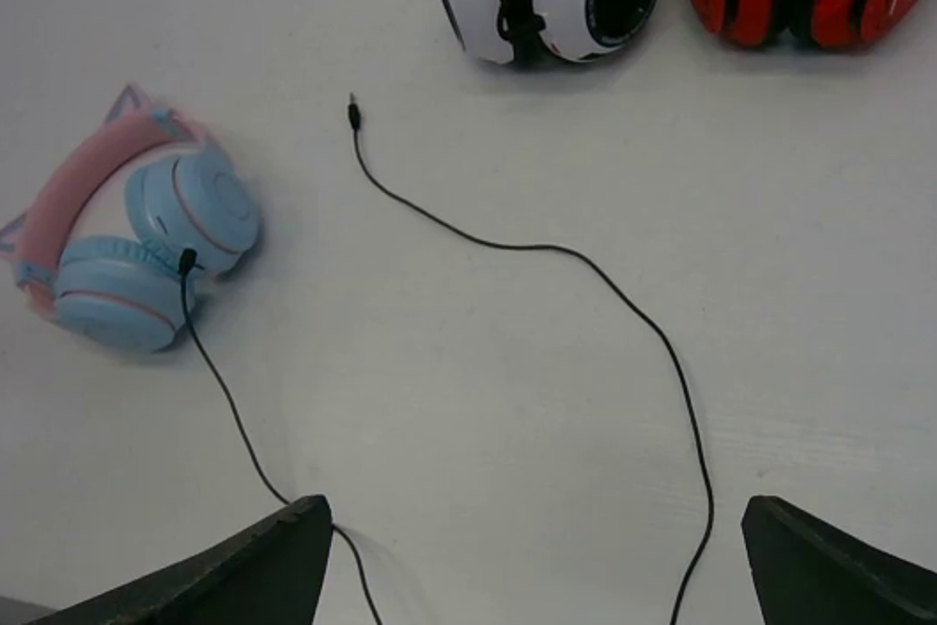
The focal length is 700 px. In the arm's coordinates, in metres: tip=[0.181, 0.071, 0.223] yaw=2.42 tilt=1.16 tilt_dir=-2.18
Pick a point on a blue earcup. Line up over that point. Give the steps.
Blue earcup: at (116, 285)
Where the gripper would land: (655, 569)
Error right in the picture ≈ -0.315 m
Error up in the picture ≈ 0.175 m
Picture right, in the arm's axes = (cos(yaw), sin(yaw)) = (cos(2.42), sin(2.42)) = (-0.751, 0.661)
Picture up, in the arm's axes = (-sin(yaw), cos(yaw)) = (-0.661, -0.751)
Move = error right × picture right + error up × picture up = -0.315 × (-0.751, 0.661) + 0.175 × (-0.661, -0.751) = (0.121, -0.340) m
New position = tip + move = (0.181, 0.071) + (0.121, -0.340) = (0.302, -0.269) m
Length of the move = √(0.121² + (-0.340)²) = 0.361 m
Lined up before moving (within 0.02 m)? 0.361 ≥ 0.02, so no
